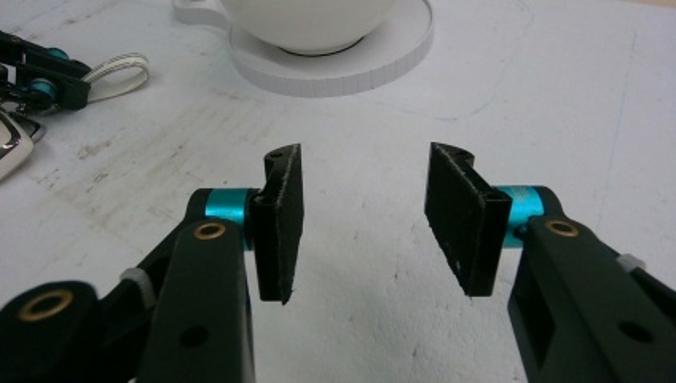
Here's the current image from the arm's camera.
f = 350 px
[request] Camera distance of point (656, 61), in cm? Roughly is fine. Answer in a sentence.
[reply] Its depth is about 23 cm.
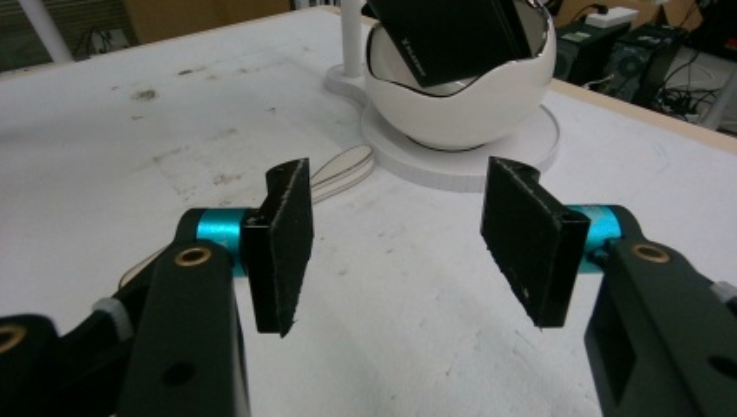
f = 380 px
[request] Camera distance of point (113, 25), in cm? Roughly is fine. Answer in a sentence.
[reply] Its depth is about 226 cm.
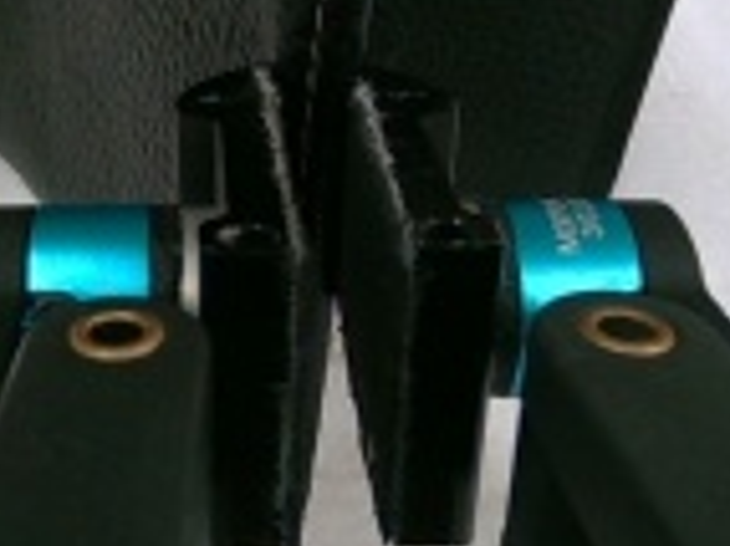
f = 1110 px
[request] Camera distance of point (94, 354), in cm? Roughly is fine. Answer in a sentence.
[reply] Its depth is about 7 cm.
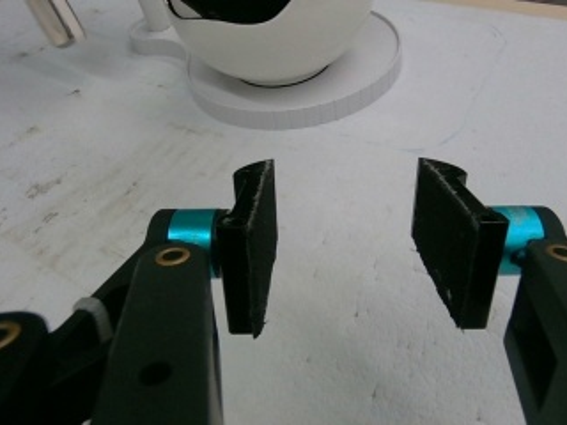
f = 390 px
[request] Camera distance of point (243, 43), in cm? Roughly is fine. Answer in a sentence.
[reply] Its depth is about 22 cm.
